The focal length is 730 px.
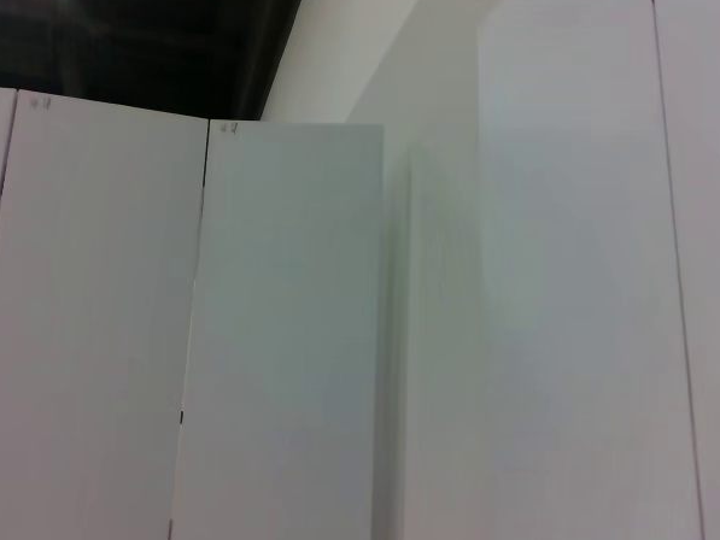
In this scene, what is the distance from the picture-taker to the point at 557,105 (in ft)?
2.629

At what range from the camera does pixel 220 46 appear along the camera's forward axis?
4.072 metres

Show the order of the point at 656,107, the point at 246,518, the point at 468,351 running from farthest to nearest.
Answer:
the point at 246,518
the point at 468,351
the point at 656,107

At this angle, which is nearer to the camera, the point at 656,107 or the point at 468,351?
the point at 656,107

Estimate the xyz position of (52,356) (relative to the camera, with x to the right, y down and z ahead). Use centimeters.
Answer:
(-52.6, 14.8, 126.5)

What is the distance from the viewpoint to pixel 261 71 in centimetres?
334.4

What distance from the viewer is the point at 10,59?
482.7 centimetres

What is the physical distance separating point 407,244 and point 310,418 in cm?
34.4

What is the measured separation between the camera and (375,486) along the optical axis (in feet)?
4.096

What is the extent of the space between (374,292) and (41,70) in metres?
4.298

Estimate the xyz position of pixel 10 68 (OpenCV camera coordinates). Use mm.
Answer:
(-2304, -1331, 4901)

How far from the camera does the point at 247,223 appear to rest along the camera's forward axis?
1.330 m

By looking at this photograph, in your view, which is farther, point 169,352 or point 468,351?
point 169,352

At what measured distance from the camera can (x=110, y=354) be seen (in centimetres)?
127.3

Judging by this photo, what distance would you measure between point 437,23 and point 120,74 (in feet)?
12.112

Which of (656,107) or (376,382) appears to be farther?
(376,382)

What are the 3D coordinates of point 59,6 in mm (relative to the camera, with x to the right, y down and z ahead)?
(-1680, -1475, 4165)

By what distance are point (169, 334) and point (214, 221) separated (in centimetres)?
21.8

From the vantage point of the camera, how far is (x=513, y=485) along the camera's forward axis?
807mm

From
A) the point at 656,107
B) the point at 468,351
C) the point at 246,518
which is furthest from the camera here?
the point at 246,518

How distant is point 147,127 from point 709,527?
1136 millimetres

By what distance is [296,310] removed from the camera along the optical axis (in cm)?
129.8

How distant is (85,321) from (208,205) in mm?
293
